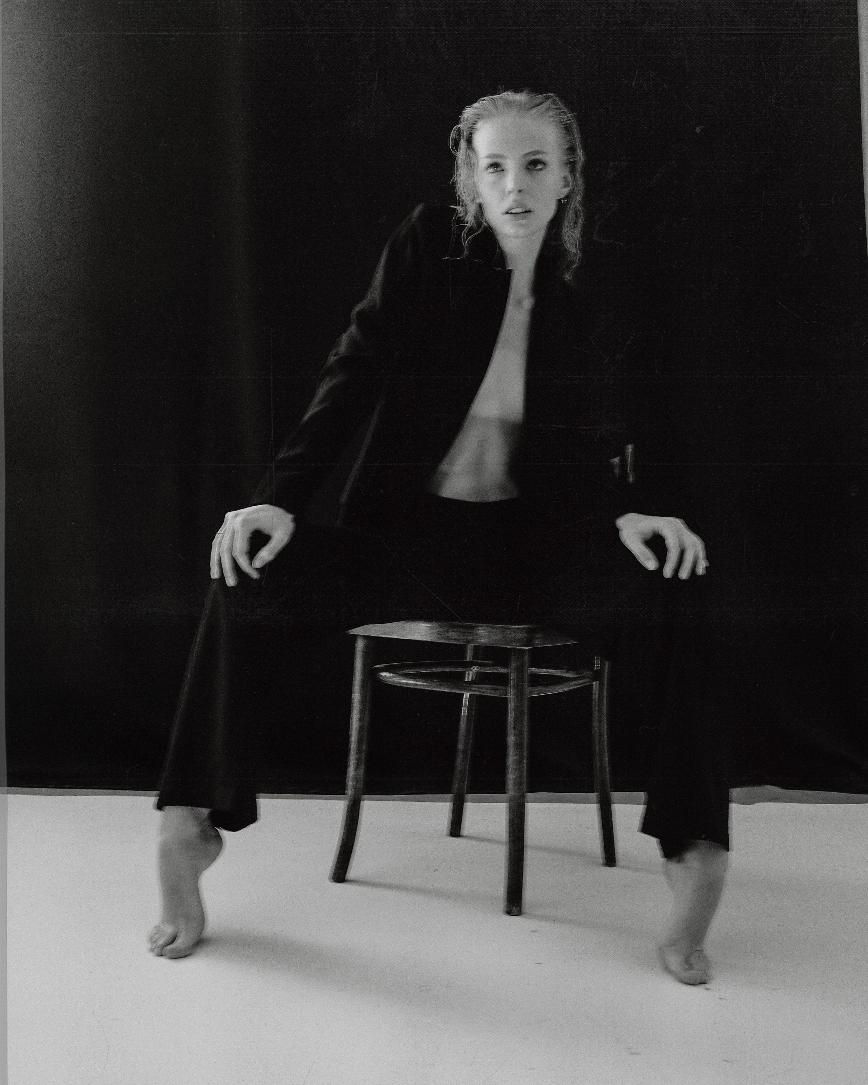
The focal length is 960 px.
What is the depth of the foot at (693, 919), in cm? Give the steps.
Endpoints: (701, 840), (678, 980)
True size ~ 21.3 cm
Size in the image = sqrt((701 - 678)**2 + (980 - 840)**2) = 142 px
Depth = focal length * true size / size in the image = 960 * 21.3 / 142 = 144.0 cm
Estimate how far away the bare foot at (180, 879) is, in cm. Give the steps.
Endpoints: (193, 807), (177, 958)
True size ~ 23.9 cm
Size in the image = sqrt((193 - 177)**2 + (958 - 807)**2) = 152 px
Depth = focal length * true size / size in the image = 960 * 23.9 / 152 = 150.9 cm
